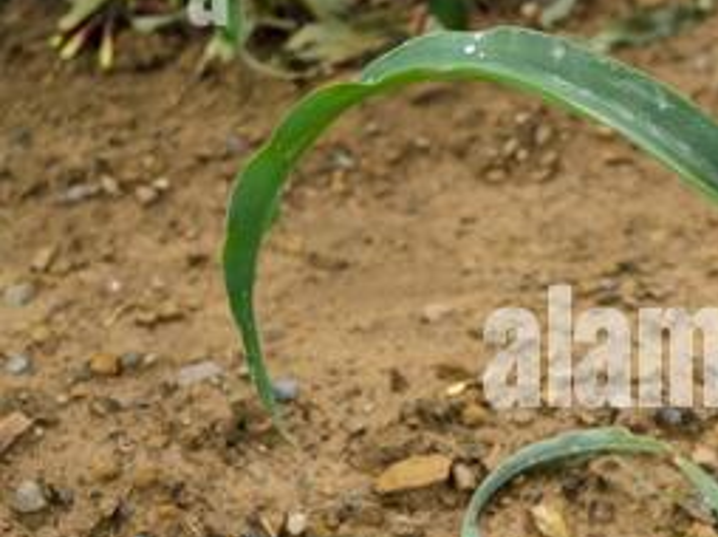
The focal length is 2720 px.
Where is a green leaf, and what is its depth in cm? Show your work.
Position in the image: (524, 74)
Opposite edges: (236, 182), (710, 120)
Span in pixels = √((710 - 236)² + (182 - 120)²) = 478 px
Actual span ≈ 13.2 cm
Depth = focal length · actual span / span in pixels = 2720 · 13.2 / 478 = 75.1 cm
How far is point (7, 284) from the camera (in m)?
1.03
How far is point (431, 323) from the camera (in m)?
1.00
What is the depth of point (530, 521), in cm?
90.6
